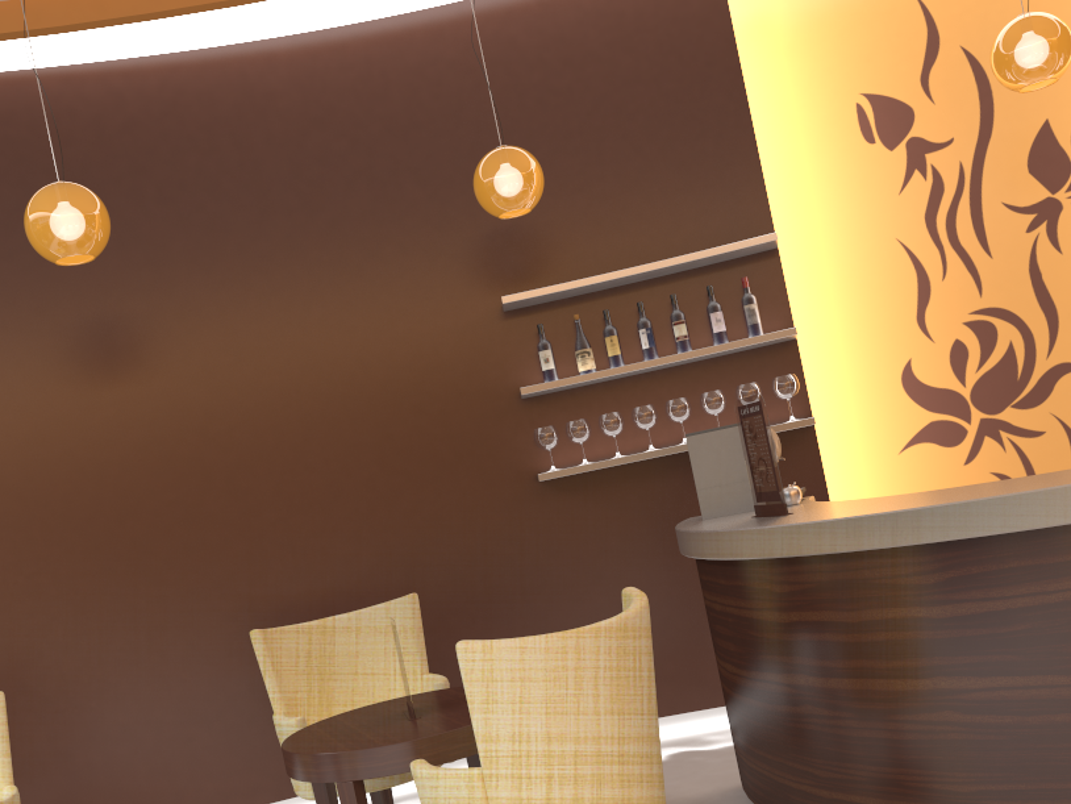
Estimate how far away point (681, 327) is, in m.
5.58
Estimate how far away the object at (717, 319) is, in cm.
557.5
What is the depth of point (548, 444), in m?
5.65
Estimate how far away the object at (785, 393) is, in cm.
551.2
